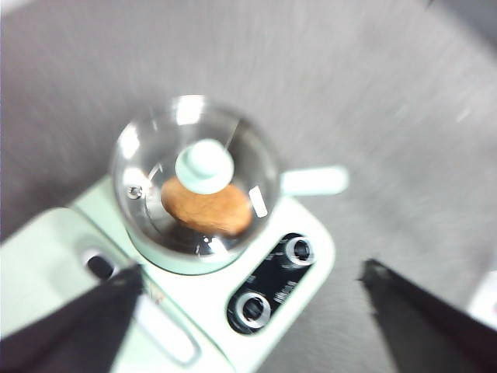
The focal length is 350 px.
What's the lateral misalignment of the lid @ (196,172) relative to the jaws? (in cm) A rough figure will do.
Answer:
left by 5
Given the gripper's current pointing direction, how far ahead of the fingertips is the lid @ (196,172)? (in cm) A rough figure will do. Number only.
Answer:
17
